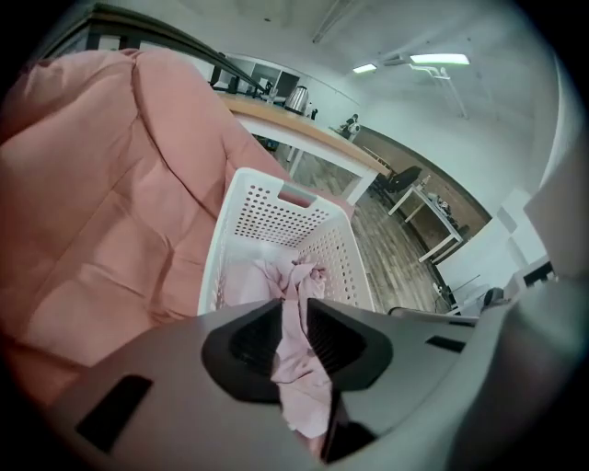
[request] Less than 100 centimeters from the camera: is that where point (x=391, y=162) is? Write 1 for yes and 0 for no.
[reply] 0
[request] Is the pale pink garment seen at (x=297, y=275) out past 10 centimeters from the camera? Write 1 for yes and 0 for no.
[reply] 1
[request] Now determine: point (x=348, y=132) or the white perforated basket seen at (x=275, y=207), which is farther from the camera? Tell me briefly.
[reply] Probably point (x=348, y=132).
[request] Check if point (x=286, y=262) is closer to camera than point (x=324, y=179). Write 1 for yes and 0 for no.
[reply] 1
[request] From the camera, how far is point (x=403, y=140)? A rough figure will do. Tell me briefly.
[reply] 256 centimeters from the camera.
